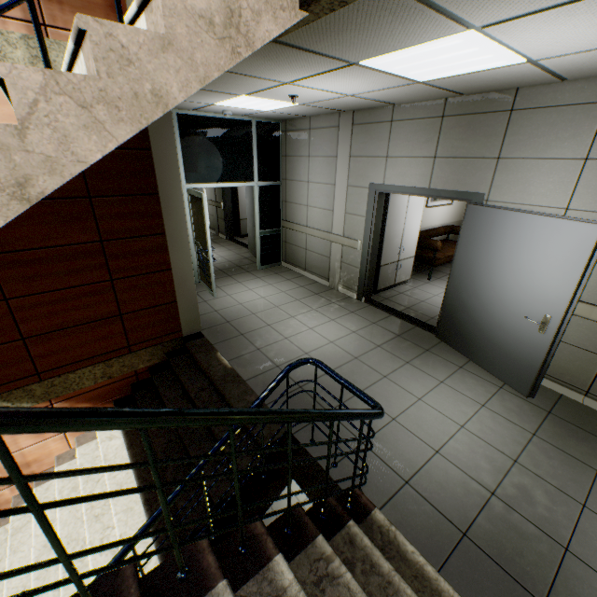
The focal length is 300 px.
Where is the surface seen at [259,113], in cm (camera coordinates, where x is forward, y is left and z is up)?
(550, 71, 341)

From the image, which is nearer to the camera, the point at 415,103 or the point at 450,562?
the point at 450,562

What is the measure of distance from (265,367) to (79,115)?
3.32 metres

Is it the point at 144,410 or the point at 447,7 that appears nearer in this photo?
the point at 144,410

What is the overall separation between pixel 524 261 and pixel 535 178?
37.3 inches

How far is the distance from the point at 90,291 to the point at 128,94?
10.6 ft

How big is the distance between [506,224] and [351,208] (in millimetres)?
2678

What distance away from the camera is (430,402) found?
3479mm

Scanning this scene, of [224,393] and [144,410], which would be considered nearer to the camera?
[144,410]

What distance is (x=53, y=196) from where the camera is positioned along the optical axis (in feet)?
10.4

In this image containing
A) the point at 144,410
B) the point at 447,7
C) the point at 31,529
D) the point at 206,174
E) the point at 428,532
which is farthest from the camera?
the point at 206,174

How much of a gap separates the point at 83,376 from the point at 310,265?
4696 millimetres

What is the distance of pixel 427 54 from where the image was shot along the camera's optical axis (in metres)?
2.30

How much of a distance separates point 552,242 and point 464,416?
2.04m

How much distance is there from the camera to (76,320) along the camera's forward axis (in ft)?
12.2

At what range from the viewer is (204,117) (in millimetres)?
5582

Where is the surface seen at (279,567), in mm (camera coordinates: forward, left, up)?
(1481, 95, -1336)

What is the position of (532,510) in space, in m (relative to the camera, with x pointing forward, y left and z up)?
(2.41, -1.89, -1.72)

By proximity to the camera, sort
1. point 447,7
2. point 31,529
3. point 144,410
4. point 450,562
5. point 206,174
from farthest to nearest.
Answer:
point 206,174, point 31,529, point 450,562, point 447,7, point 144,410

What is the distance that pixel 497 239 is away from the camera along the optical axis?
141 inches

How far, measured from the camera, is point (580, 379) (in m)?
3.48

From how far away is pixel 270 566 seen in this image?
148 centimetres

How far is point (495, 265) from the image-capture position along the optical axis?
365cm
